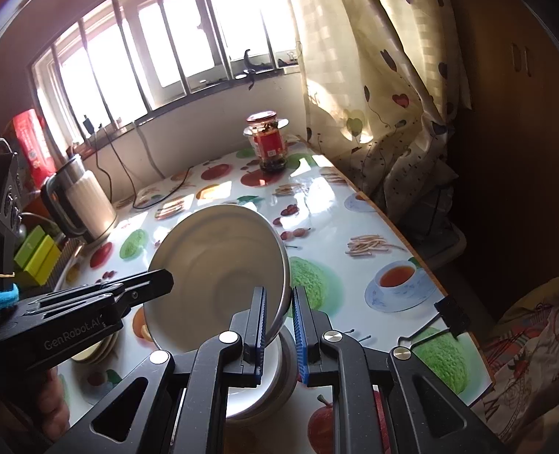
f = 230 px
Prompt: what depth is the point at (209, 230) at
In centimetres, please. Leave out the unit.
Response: 15.8

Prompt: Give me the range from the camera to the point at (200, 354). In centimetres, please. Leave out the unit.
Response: 6.5

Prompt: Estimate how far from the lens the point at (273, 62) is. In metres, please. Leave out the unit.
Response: 0.571

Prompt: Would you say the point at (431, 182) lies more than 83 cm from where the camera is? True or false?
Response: False

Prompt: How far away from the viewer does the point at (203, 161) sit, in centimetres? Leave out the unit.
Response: 70.4

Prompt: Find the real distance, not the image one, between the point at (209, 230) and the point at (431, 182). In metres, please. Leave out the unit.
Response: 0.729

